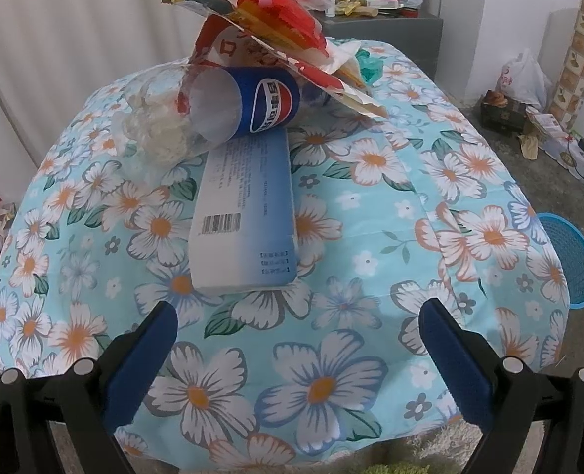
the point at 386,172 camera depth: 27.4 centimetres.
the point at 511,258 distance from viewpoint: 19.8 centimetres.
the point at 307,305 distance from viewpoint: 20.8 centimetres.
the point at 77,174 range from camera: 32.4 centimetres.
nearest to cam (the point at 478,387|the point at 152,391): The point at 478,387.
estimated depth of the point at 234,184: 23.8 centimetres.
